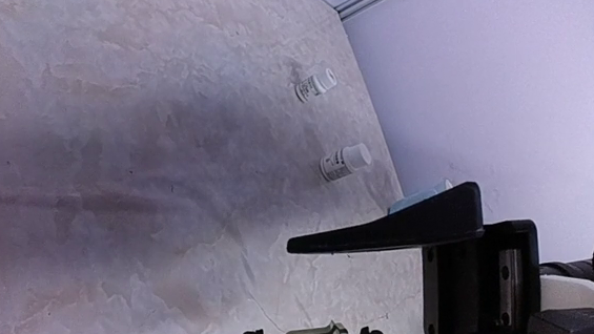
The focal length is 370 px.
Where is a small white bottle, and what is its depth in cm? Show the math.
Location: (344, 162)
Opposite edges: (322, 172), (368, 150)
Span in the image = sqrt((368 - 322)**2 + (172 - 150)**2) = 51 px
Physical span ~ 6.4 cm
Distance = focal length * physical span / span in the image = 370 * 6.4 / 51 = 46.4 cm
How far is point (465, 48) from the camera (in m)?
0.734
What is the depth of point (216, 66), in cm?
36.5
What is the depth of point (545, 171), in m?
0.648
